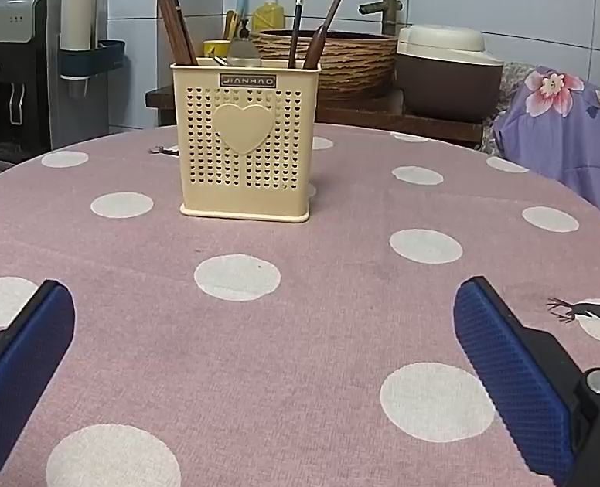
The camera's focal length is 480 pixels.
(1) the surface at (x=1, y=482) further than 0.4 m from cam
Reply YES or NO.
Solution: NO.
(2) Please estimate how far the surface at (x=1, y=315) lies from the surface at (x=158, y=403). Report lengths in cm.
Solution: 15.2
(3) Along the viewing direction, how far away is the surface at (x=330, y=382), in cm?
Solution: 28.9
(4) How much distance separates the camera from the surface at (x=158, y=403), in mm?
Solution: 261
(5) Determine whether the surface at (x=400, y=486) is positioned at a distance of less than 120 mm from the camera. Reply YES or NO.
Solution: NO.
